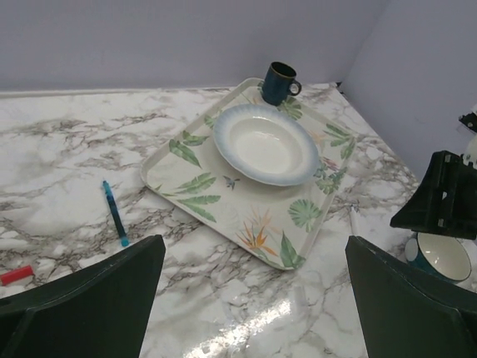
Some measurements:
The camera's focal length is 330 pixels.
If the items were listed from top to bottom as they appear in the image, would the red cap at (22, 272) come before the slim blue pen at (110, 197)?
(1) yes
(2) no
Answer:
2
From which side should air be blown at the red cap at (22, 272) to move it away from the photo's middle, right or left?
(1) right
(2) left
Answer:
1
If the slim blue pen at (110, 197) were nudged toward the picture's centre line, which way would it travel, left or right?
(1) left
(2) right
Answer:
2
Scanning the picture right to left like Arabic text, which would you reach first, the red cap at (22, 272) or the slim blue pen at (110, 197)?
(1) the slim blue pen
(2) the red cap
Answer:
1
